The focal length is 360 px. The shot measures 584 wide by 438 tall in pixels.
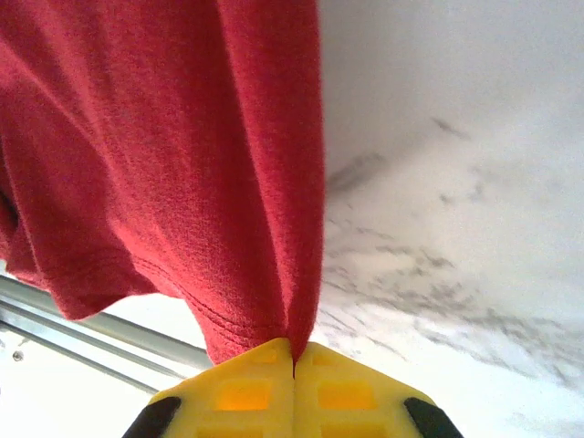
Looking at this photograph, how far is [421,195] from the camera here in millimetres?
82

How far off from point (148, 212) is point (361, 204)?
0.07 m

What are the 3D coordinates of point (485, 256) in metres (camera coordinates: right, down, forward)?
(0.045, 0.008, 0.083)

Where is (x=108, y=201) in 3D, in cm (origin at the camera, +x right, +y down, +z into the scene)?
(-6.6, -0.7, 12.7)

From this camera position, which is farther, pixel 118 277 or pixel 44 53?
pixel 118 277

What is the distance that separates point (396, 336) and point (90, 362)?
0.748 ft

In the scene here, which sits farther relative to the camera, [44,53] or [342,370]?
[44,53]

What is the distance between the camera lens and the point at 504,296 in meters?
0.09

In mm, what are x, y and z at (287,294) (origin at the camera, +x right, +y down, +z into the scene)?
(-1, 20, 100)

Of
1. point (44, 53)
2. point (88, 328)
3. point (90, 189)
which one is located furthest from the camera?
point (88, 328)

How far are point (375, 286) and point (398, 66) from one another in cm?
5.8

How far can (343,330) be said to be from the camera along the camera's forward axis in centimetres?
11.7

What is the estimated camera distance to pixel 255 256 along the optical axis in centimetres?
10.5

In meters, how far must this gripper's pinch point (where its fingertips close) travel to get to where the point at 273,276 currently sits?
0.03

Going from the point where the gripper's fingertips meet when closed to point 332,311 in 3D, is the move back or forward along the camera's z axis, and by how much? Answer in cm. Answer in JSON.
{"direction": "forward", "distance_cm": 2.1}

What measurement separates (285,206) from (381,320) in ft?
0.16

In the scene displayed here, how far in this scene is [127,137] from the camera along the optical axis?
101mm

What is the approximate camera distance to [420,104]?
7.2 cm

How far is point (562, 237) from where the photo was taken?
7.4 centimetres

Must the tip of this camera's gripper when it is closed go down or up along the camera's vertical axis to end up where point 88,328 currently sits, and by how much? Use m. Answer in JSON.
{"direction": "down", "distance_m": 0.027}

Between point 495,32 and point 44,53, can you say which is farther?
point 44,53

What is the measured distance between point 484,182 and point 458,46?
2.8cm

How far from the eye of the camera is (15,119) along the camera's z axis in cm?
12.5

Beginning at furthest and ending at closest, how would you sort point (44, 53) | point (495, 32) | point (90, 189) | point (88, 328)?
point (88, 328), point (90, 189), point (44, 53), point (495, 32)

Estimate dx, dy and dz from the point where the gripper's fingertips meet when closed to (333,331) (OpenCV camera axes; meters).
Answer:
(0.013, 0.000, 0.026)

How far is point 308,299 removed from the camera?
0.10 metres

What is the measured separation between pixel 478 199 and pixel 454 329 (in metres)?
0.04
